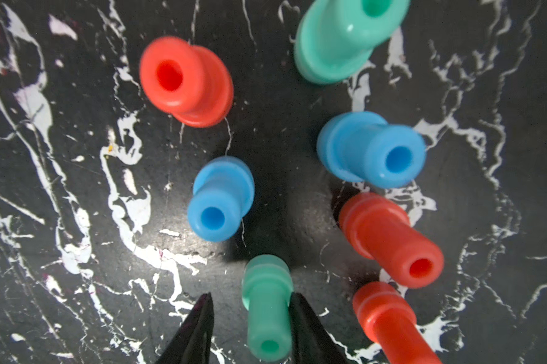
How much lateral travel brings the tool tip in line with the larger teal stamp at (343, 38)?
right: 2.4 cm
